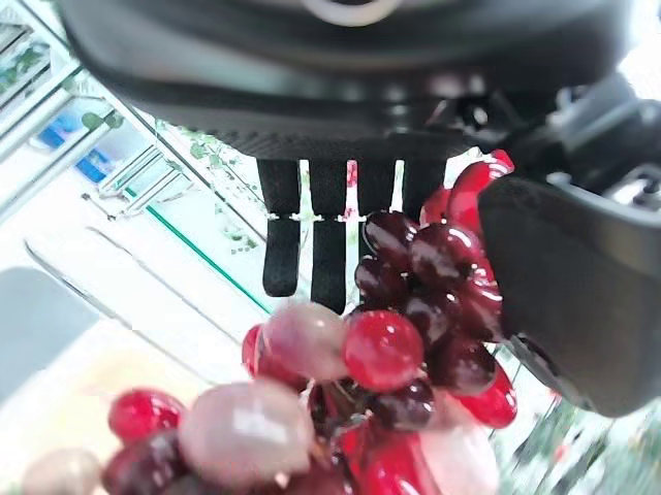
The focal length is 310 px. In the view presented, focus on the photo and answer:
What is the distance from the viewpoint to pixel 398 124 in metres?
0.061

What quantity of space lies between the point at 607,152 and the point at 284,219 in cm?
10.3

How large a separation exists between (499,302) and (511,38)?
6.7 centimetres

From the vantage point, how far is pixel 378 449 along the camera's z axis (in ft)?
0.282

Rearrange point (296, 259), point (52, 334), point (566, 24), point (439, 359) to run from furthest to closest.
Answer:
1. point (52, 334)
2. point (296, 259)
3. point (439, 359)
4. point (566, 24)

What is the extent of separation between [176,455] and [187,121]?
0.258 feet

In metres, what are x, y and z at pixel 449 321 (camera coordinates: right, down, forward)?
(0.031, 0.019, 0.094)

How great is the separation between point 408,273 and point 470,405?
46 mm

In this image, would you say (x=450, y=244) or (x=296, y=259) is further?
(x=296, y=259)

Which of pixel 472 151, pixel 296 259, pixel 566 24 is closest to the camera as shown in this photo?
pixel 566 24

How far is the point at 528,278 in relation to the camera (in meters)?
0.075

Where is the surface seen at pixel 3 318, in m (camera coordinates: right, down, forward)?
(-0.347, 0.061, 0.313)

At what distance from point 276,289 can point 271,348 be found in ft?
0.137

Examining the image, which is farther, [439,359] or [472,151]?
[439,359]

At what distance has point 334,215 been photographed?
135 mm

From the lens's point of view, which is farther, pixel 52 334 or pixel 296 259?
pixel 52 334

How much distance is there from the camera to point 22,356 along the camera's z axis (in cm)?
30.1

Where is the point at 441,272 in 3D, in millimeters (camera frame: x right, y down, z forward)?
(29, 5, 96)

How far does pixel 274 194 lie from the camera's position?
12.0 cm

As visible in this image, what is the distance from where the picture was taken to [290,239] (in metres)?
0.130

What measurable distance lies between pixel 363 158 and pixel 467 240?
0.040 meters

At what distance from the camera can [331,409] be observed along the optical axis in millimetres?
89

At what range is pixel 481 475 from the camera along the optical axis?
0.094 metres
